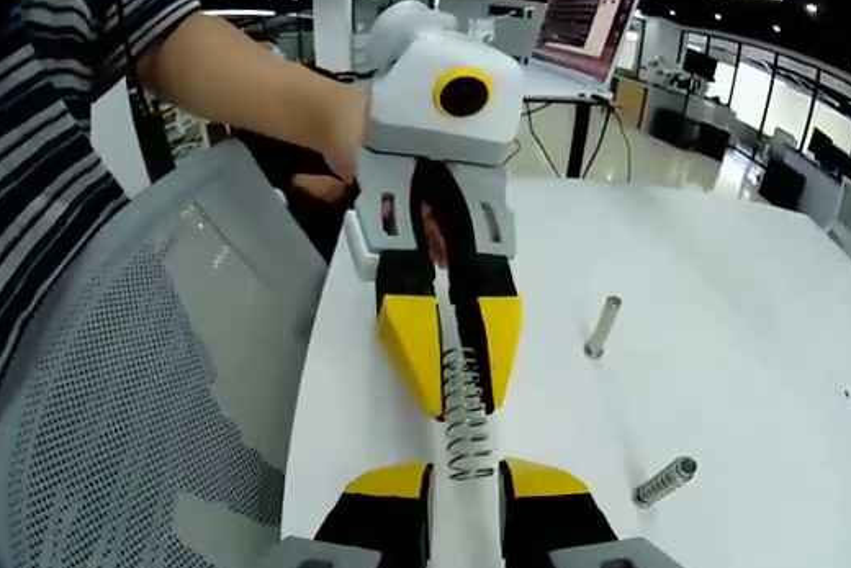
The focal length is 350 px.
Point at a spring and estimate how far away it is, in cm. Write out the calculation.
Location: (470, 452)
Edges: (443, 416), (486, 410)
Size in pixels = √((486 − 443)² + (416 − 410)²) = 43 px
True size ≈ 1.6 cm
Distance = focal length × true size / size in pixels = 350 × 1.6 / 43 = 13.0 cm
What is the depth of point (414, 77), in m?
0.125
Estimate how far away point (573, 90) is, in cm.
45.4
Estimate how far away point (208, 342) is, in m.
0.210
